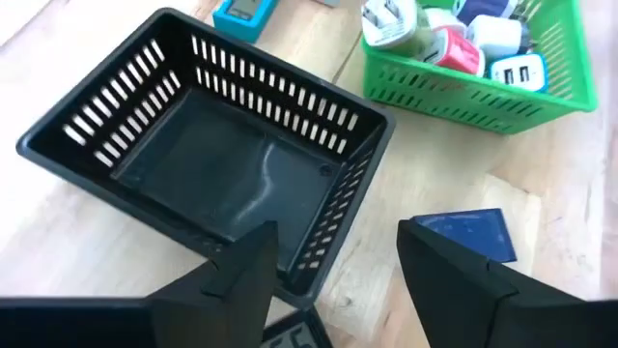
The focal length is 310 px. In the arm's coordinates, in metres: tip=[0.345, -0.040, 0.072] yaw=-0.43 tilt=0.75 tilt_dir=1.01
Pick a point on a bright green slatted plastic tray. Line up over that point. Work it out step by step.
Bright green slatted plastic tray: at (412, 85)
Where the gripper would land: (324, 249)
Gap right in the image ≈ 0.064 m
Gap up in the image ≈ 0.113 m
Image right, in the arm's axes = (cos(yaw), sin(yaw)) = (cos(-0.43), sin(-0.43)) = (0.909, -0.417)
Image up, in the arm's axes = (-sin(yaw), cos(yaw)) = (0.417, 0.909)
Move = gap right · image right + gap up · image up = 0.064 · (0.909, -0.417) + 0.113 · (0.417, 0.909) = (0.105, 0.076) m
Goal = tip + move = (0.345, -0.040) + (0.105, 0.076) = (0.450, 0.036) m
Length of the move = √(0.105² + 0.076²) = 0.130 m
Lined up before moving (within 0.02 m)? 0.130 ≥ 0.02, so no
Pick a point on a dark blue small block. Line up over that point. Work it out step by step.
Dark blue small block: at (475, 227)
Where the gripper would land: (324, 249)
Gap right in the image ≈ 0.100 m
Gap up in the image ≈ 0.020 m
Image right, in the arm's axes = (cos(yaw), sin(yaw)) = (cos(-0.43), sin(-0.43)) = (0.909, -0.417)
Image up, in the arm's axes = (-sin(yaw), cos(yaw)) = (0.417, 0.909)
Move = gap right · image right + gap up · image up = 0.100 · (0.909, -0.417) + 0.020 · (0.417, 0.909) = (0.099, -0.024) m
Goal = tip + move = (0.345, -0.040) + (0.099, -0.024) = (0.444, -0.064) m
Length of the move = √(0.099² + (-0.024)²) = 0.102 m
Lined up before moving (within 0.02 m)? 0.102 ≥ 0.02, so no
